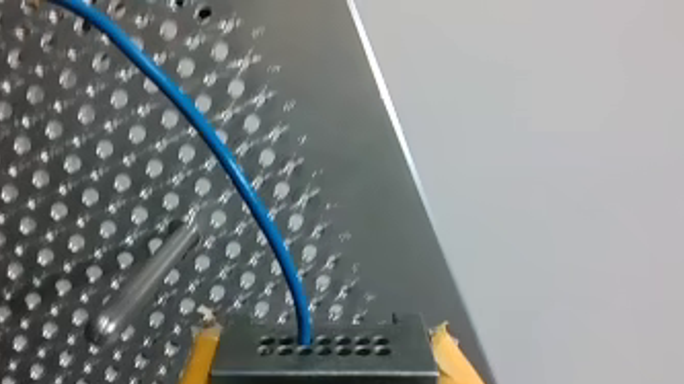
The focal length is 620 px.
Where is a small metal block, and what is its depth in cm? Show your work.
Position in the image: (362, 372)
Edge pixels: (214, 367), (434, 364)
Span in pixels = √((434 - 214)² + (367 - 364)²) = 220 px
True span ≈ 3.9 cm
Distance = focal length · true span / span in pixels = 620 · 3.9 / 220 = 11.0 cm
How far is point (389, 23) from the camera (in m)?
0.334
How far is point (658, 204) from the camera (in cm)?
36.7
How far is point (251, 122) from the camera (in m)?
0.340
